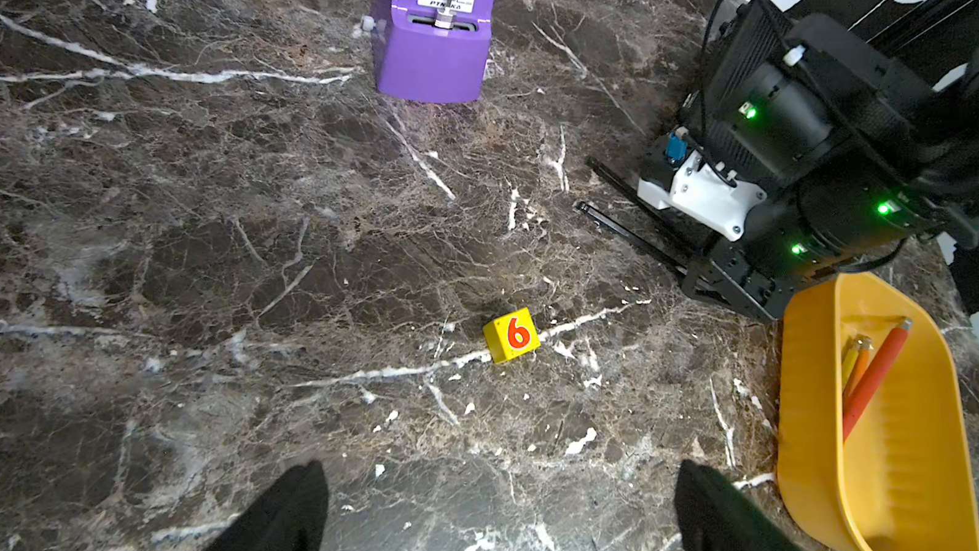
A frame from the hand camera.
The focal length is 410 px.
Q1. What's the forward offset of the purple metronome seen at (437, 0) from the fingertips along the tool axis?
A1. 282 mm

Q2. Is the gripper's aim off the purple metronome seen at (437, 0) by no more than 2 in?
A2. Nope

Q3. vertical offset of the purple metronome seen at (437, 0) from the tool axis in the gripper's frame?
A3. Up 105 mm

